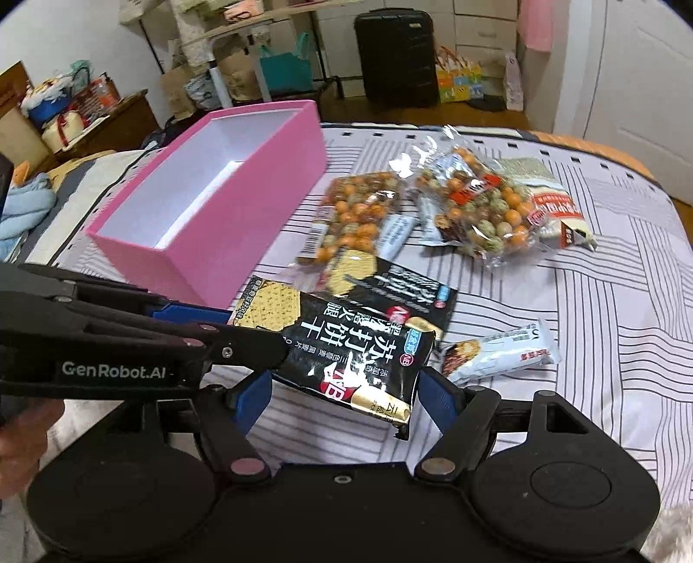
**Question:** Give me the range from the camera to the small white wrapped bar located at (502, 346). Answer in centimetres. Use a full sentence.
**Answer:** The camera is separated from the small white wrapped bar located at (502, 346) by 21.9 centimetres.

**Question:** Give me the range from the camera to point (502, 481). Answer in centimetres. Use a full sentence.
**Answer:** The camera is separated from point (502, 481) by 4.8 centimetres.

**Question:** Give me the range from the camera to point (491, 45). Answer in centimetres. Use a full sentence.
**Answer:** The camera is separated from point (491, 45) by 113.7 centimetres.

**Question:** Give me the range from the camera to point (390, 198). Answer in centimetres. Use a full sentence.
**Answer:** The camera is separated from point (390, 198) by 32.6 centimetres.

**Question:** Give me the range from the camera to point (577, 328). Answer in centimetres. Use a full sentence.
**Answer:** The camera is separated from point (577, 328) by 24.0 centimetres.

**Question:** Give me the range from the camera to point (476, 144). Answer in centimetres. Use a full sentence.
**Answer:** The camera is separated from point (476, 144) by 42.0 centimetres.

